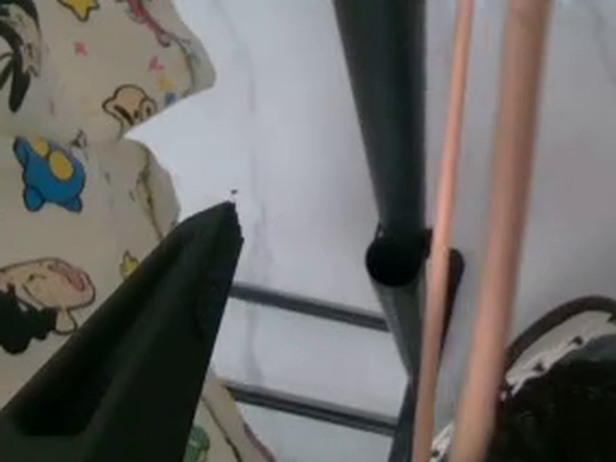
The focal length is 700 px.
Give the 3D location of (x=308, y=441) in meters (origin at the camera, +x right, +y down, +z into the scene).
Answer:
(0.002, 0.297, 1.000)

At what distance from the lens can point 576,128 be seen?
1058 mm

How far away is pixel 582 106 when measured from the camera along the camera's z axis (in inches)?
41.90

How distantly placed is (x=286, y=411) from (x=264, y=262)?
222 millimetres

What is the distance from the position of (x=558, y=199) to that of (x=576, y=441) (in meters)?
0.362

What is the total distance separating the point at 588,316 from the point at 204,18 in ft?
2.865

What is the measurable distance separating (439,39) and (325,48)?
18.7 centimetres

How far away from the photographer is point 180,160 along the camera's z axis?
1144 mm

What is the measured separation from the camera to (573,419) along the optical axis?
36.31 inches

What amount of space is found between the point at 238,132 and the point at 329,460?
1.706ft

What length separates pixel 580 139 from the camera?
1.052m

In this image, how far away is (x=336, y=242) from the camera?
1.070 m

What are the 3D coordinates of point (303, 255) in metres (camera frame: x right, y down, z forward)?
(-0.003, 0.037, 1.073)

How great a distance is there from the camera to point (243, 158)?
1.131 meters

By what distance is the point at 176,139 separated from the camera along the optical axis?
1.158m

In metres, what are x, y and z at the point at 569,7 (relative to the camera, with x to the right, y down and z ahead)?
(0.433, -0.376, 1.110)

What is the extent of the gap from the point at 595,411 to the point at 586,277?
0.201 m

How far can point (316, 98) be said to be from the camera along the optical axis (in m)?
1.139
